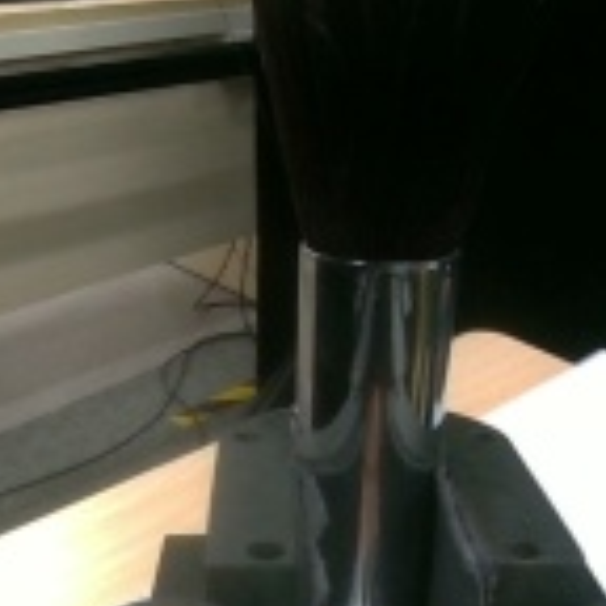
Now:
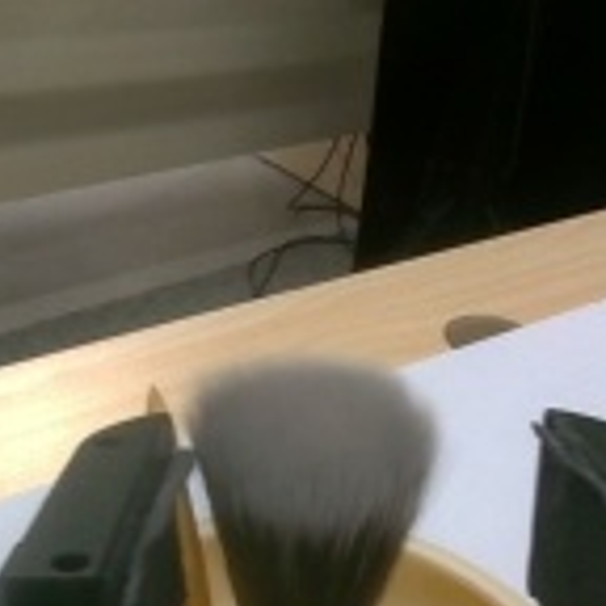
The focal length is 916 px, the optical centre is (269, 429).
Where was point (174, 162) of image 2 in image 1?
[78, 282]
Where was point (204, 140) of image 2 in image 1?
[104, 259]
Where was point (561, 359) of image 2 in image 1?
hidden
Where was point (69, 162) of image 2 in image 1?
out of view
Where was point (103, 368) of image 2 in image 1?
[7, 560]
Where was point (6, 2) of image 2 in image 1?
out of view
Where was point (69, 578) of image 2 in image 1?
on the gripper
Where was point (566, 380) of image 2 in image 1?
hidden
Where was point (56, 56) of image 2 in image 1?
out of view
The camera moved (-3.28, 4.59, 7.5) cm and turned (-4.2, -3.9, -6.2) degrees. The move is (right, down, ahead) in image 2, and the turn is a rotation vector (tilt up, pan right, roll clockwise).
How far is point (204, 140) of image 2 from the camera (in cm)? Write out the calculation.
Same point in image 1: (104, 259)
Lens distortion: small
With the camera's turn undone = (104, 259) rotated by (4.2, 3.9, 6.2) degrees = (188, 177)
Shift in y = 177 - 140 = 37 px
Pixels from centre = 177 - 429 = -252 px
Depth = (focal length × move down - pixels from centre × move ahead) / shift = (916 × 4.59 - (-252) × 7.5) / 37 = (4204.44 - (-1890)) / 37 = 6094.44 / 37 = 164.7 cm
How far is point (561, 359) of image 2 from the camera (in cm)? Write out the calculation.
Same point in image 1: hidden, so can't triangulate
Depth ≈ 40.0 cm
